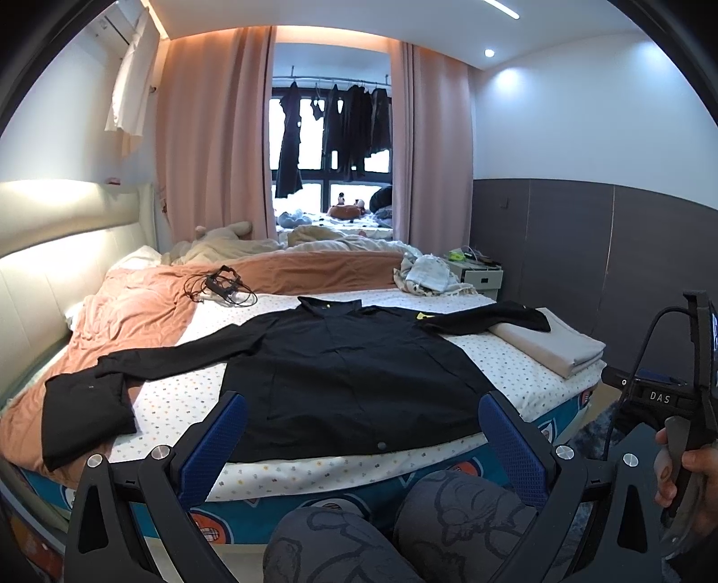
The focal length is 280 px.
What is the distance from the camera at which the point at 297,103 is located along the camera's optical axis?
1905 mm

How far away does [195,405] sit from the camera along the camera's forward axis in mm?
474

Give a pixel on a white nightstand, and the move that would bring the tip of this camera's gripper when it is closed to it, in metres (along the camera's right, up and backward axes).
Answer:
(478,273), offset (0.888, 0.318, -1.815)

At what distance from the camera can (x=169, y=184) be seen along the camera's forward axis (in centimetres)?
148.1

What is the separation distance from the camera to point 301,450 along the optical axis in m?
0.395

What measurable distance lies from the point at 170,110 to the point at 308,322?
1.967 m

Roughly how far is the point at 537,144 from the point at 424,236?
49.24 inches

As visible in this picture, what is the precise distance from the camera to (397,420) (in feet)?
1.507

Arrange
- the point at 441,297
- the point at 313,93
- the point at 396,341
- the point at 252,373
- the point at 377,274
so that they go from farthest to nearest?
the point at 313,93, the point at 377,274, the point at 441,297, the point at 396,341, the point at 252,373

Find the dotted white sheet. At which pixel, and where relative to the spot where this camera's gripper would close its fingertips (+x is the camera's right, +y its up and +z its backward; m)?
[507, 358], offset (0.408, -0.098, -0.553)

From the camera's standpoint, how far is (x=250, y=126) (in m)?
1.518

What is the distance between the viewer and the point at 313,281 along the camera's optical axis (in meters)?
1.246

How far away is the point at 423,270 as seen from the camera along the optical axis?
1363 mm

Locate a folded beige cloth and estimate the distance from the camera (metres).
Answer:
(552, 347), 0.663 metres

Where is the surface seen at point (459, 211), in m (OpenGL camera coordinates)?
(0.873, 0.889, -2.226)

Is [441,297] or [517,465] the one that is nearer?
[517,465]

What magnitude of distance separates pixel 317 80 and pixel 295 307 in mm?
2365

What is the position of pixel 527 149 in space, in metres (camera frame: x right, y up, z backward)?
(1.300, 1.259, -1.582)

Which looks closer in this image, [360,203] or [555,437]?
[555,437]

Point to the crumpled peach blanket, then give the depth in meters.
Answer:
(134, 309), 0.783 meters

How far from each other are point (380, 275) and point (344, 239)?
0.314m
